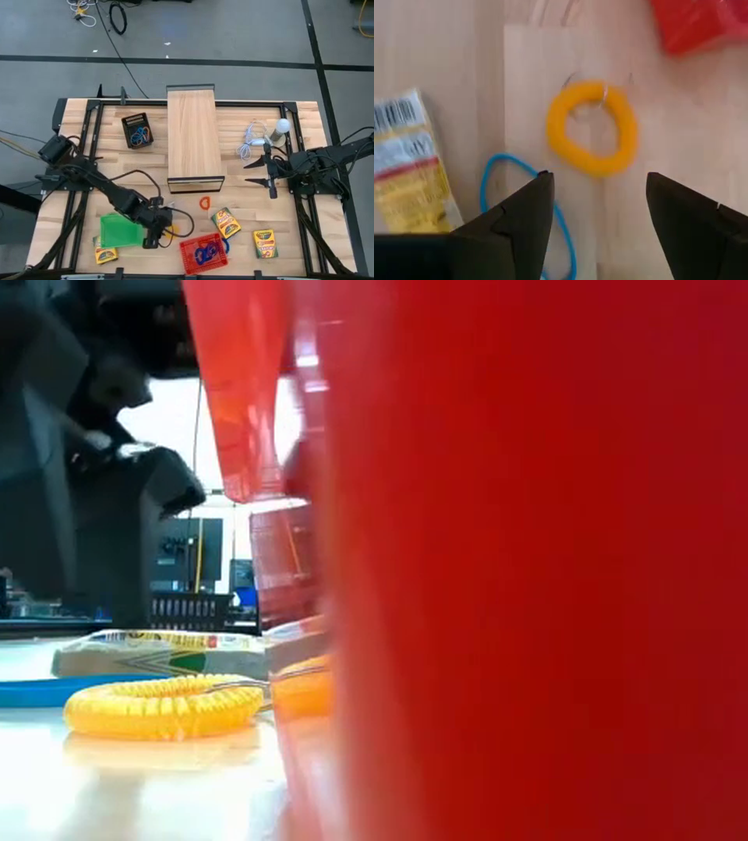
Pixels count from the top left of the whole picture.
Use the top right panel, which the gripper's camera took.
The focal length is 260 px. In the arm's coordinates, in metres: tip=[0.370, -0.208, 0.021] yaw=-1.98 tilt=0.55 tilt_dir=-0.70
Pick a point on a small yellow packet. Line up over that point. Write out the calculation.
Small yellow packet: pixel (399, 175)
Going straight down, the gripper lands at: (589, 186)
Error right in the picture: about -0.084 m
Error up in the picture: about 0.004 m
Picture right, in the arm's axes = (cos(yaw), sin(yaw)) = (cos(-1.98), sin(-1.98)) = (-0.398, -0.917)
Picture up, in the arm's axes = (-sin(yaw), cos(yaw)) = (0.917, -0.398)
Move = error right * picture right + error up * picture up = -0.084 * (-0.398, -0.917) + 0.004 * (0.917, -0.398) = (0.037, 0.075) m
Goal = tip + move = (0.370, -0.208) + (0.037, 0.075) = (0.407, -0.133) m
Length of the move = sqrt(0.037^2 + 0.075^2) = 0.084 m
Lined up before the move (within 0.02 m)? 0.084 >= 0.02, so no
